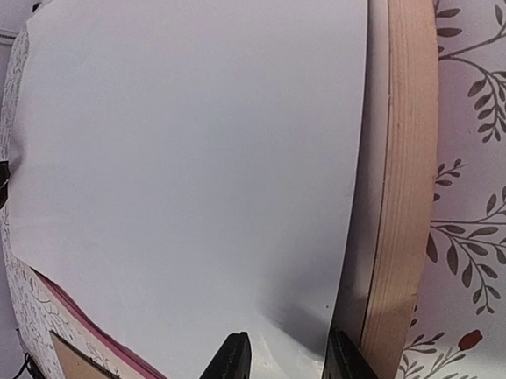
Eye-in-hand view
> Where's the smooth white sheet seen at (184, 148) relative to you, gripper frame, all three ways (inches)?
1.9 left, 1.9 up, 2.9 forward
